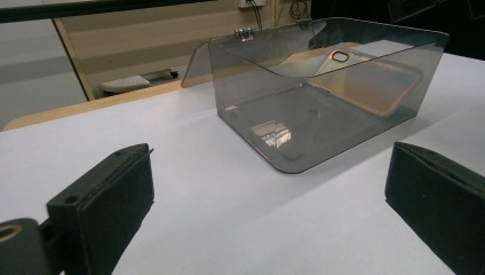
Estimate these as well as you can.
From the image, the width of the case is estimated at 25.9 centimetres.
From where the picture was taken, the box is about 22.6 centimetres away.
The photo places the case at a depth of 22.0 centimetres.
